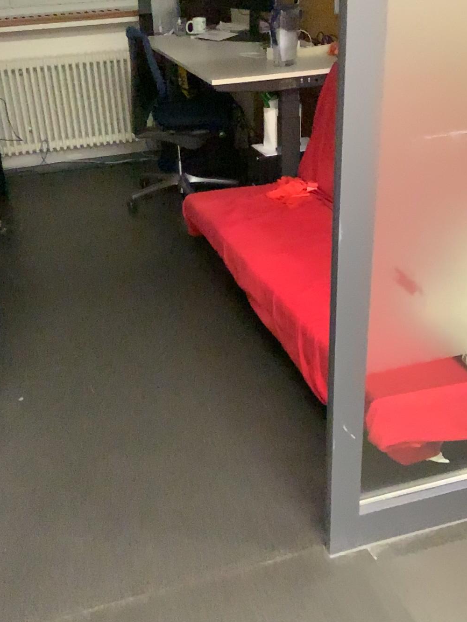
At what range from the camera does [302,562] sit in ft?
6.17

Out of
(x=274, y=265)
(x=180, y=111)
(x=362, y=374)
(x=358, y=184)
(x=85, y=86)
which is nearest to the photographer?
(x=358, y=184)

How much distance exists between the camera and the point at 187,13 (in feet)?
15.8

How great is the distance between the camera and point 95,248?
381 cm

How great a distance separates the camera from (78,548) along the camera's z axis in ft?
6.39

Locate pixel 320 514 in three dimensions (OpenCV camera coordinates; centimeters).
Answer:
(23, 54, 198)

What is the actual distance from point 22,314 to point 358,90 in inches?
86.4

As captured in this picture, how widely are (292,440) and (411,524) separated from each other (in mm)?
515

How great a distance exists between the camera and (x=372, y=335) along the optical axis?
1679 millimetres

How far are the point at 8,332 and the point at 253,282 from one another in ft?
3.70

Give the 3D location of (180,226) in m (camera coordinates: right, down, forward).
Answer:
(-0.28, -0.44, 3.89)

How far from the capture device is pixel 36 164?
16.2ft

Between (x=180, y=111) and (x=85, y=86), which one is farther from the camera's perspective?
(x=85, y=86)

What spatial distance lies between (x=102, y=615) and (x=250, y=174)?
2552 millimetres

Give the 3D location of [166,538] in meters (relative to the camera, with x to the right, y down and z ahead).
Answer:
(-0.18, 0.61, 1.97)

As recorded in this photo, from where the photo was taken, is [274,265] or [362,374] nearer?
[362,374]

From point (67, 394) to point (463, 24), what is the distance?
1.78 m

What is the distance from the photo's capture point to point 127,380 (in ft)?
8.76

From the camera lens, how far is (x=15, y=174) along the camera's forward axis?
16.1ft

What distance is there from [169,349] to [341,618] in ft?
4.48

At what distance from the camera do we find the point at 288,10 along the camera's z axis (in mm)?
3541

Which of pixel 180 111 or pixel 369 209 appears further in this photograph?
pixel 180 111

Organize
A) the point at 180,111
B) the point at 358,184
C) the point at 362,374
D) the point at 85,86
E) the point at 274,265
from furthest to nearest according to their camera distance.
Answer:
the point at 85,86, the point at 180,111, the point at 274,265, the point at 362,374, the point at 358,184
